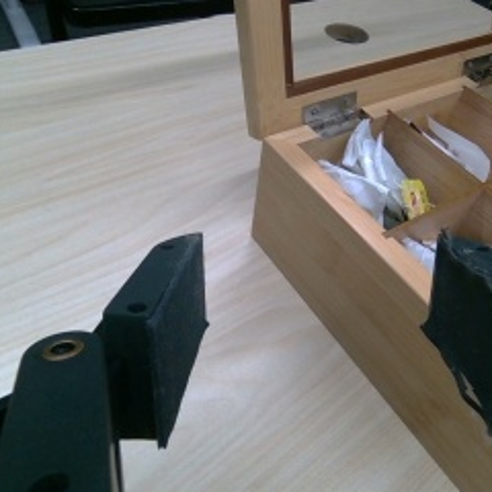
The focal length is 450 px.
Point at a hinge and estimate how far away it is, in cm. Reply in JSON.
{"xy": [329, 115], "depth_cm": 24.2}
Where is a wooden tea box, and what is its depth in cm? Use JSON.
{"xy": [435, 66], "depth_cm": 27.6}
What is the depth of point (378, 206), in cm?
20.9
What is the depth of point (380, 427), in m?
0.210
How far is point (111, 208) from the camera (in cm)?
27.7
